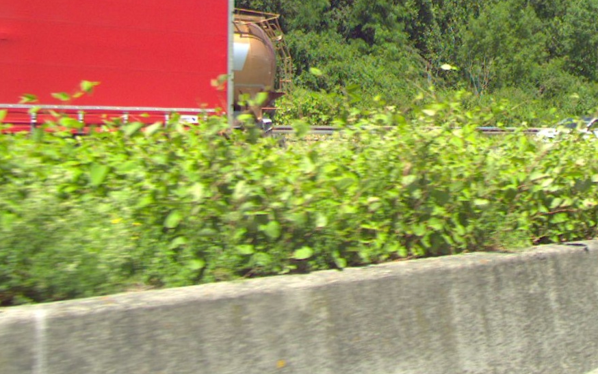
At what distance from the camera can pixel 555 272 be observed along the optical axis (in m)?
3.43

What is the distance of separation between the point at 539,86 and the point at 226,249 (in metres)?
43.1

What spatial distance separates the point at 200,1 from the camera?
11417 mm

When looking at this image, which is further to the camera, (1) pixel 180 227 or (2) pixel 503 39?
(2) pixel 503 39

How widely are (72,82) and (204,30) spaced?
8.53 metres

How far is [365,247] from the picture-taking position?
9.88ft

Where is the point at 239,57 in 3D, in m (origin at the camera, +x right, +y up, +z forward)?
(-1.06, 2.22, 11.86)

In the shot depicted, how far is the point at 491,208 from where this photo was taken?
11.2ft

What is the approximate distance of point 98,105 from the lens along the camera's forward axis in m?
10.7

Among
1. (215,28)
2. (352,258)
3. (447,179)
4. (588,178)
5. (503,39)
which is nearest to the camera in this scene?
(352,258)

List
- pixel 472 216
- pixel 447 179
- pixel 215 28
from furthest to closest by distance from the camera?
pixel 215 28
pixel 472 216
pixel 447 179

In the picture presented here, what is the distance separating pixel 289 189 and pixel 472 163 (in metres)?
0.95

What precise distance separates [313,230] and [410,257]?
56 cm

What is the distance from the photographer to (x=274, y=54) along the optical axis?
1224cm

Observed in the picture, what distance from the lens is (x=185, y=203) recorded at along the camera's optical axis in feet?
9.47

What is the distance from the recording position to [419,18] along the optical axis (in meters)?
68.2

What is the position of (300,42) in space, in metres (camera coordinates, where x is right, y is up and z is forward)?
(0.03, 2.63, 12.49)

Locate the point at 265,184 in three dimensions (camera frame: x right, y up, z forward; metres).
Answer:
(-0.15, 0.01, 3.10)

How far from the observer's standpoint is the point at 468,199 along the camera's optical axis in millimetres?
3248

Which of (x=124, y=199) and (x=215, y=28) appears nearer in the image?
(x=124, y=199)

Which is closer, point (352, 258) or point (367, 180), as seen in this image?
point (352, 258)

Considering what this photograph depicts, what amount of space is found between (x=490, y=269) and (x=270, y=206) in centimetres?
108

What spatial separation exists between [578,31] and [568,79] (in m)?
10.8
